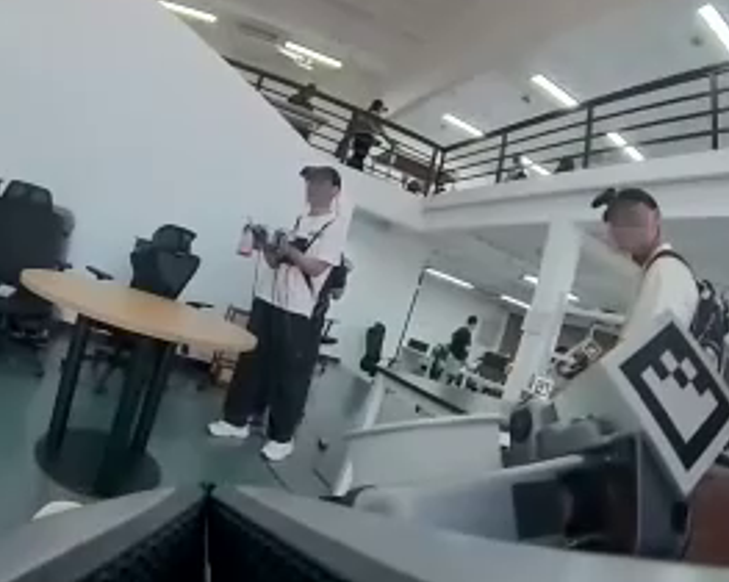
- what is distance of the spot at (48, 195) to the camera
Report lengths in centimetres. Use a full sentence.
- Looking through the camera, the spot at (48, 195) is about 207.0 centimetres away.
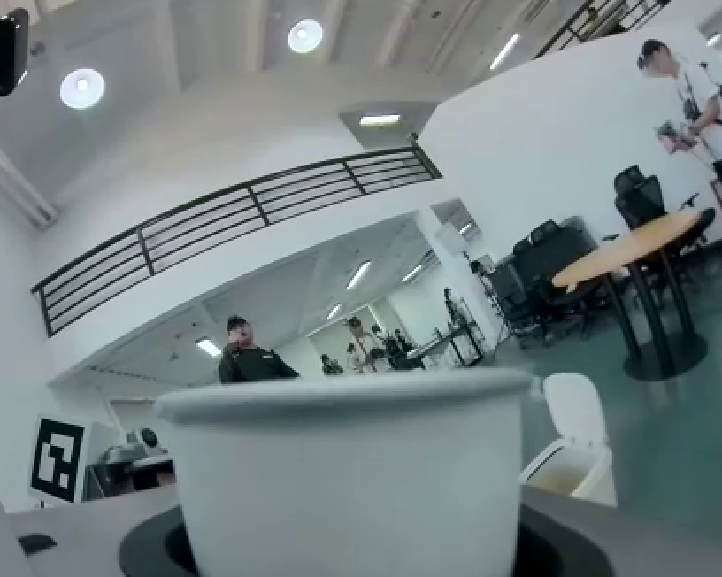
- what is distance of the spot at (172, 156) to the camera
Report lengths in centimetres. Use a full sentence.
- Looking through the camera, the spot at (172, 156) is about 321.4 centimetres away.
